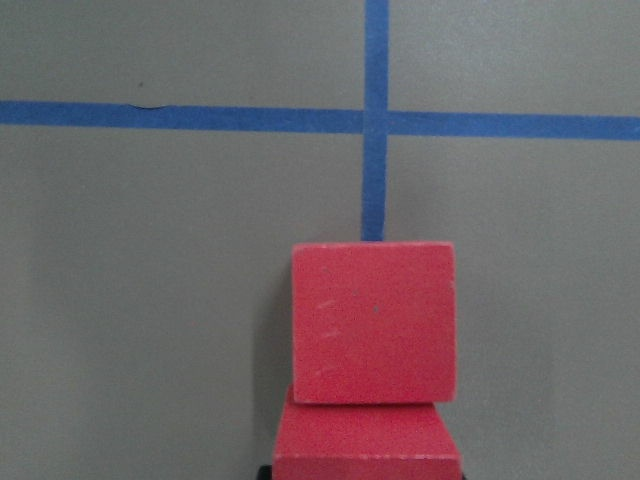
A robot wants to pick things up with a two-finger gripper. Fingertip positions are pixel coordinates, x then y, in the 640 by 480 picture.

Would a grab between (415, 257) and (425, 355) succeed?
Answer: No

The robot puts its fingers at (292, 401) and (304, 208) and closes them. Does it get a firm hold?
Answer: Yes

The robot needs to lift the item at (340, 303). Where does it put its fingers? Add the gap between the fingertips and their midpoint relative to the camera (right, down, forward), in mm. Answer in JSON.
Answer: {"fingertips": [[269, 309], [462, 309]], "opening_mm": 74, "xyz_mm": [17, 27, 176]}

